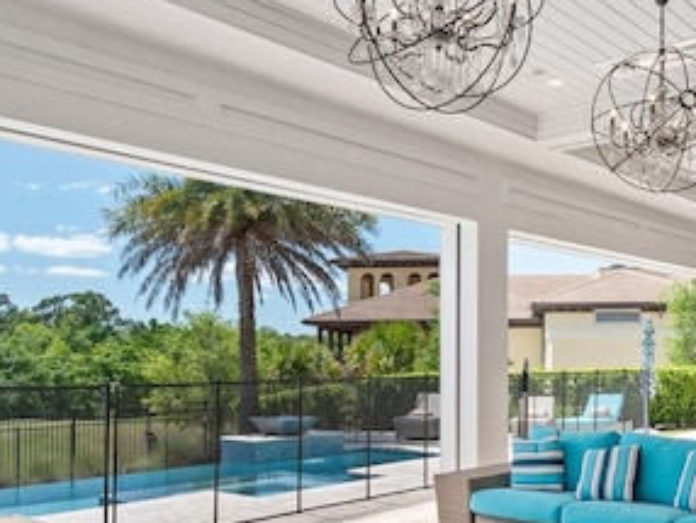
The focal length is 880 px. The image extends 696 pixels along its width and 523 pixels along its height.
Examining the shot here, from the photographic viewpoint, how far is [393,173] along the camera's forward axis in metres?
6.52

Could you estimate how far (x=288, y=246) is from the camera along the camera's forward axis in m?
14.9

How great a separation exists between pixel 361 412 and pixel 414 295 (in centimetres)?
971

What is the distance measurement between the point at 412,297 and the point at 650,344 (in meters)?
5.04

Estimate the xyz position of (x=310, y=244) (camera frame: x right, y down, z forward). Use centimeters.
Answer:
(-60, -26, 1479)

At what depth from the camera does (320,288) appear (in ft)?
50.8

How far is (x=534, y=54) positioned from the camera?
18.1 ft

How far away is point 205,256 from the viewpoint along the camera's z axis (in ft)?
52.7

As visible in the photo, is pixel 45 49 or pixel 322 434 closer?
pixel 45 49

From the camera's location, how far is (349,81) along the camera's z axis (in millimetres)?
5535

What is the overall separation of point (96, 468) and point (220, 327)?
11.1 m

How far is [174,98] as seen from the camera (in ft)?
17.0

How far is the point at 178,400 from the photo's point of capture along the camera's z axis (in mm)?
6842

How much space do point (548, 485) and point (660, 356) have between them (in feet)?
43.7

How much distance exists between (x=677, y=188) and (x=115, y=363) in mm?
13802

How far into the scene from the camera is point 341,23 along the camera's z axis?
16.9ft

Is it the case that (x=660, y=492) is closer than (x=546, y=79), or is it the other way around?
(x=660, y=492)

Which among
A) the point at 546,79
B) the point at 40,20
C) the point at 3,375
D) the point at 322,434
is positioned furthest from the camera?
the point at 3,375

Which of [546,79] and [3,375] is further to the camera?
[3,375]

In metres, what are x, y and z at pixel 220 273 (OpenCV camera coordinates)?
(-2.18, 0.24, 15.49)

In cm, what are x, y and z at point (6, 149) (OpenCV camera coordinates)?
(-652, -209, 1776)

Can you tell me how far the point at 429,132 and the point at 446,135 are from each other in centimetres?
15

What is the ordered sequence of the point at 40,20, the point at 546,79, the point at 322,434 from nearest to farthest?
the point at 40,20 → the point at 546,79 → the point at 322,434
